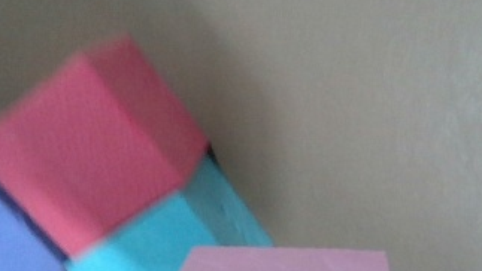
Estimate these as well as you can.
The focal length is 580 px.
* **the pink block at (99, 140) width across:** 0.077m
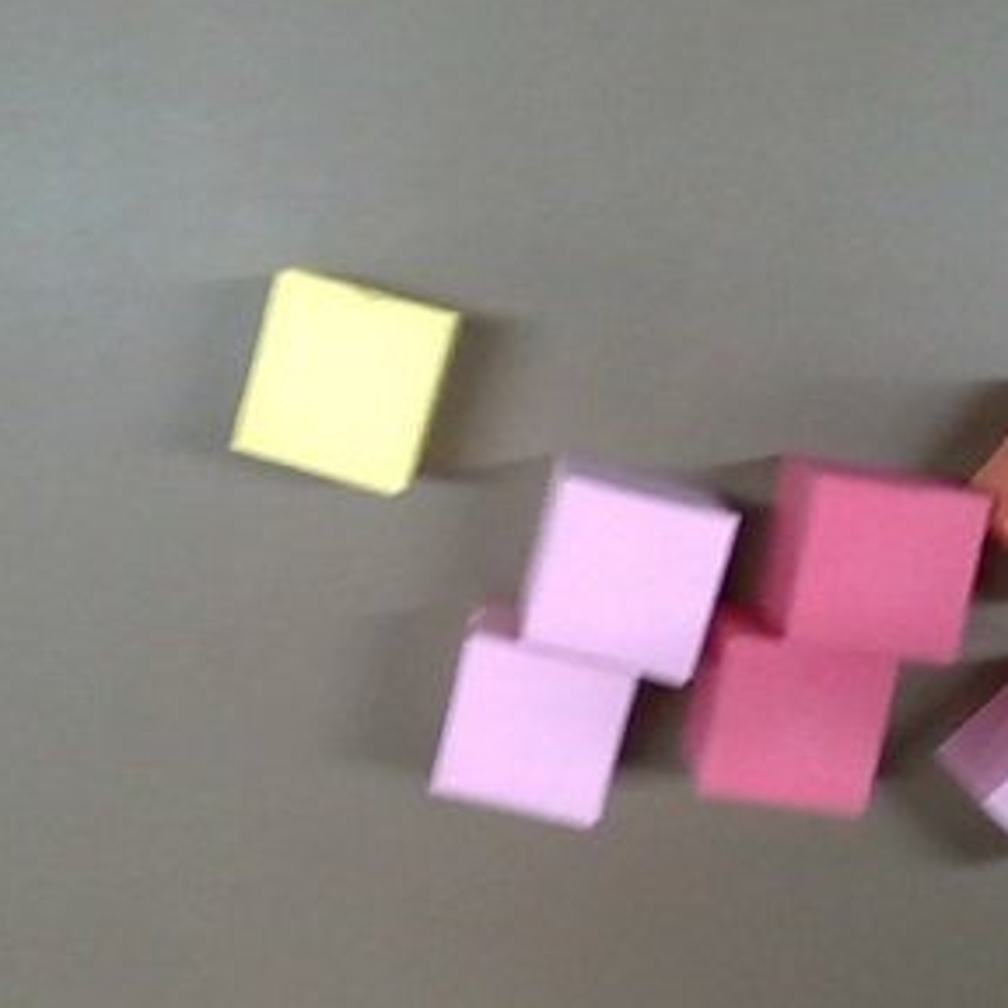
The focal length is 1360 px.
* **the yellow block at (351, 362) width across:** 0.062m
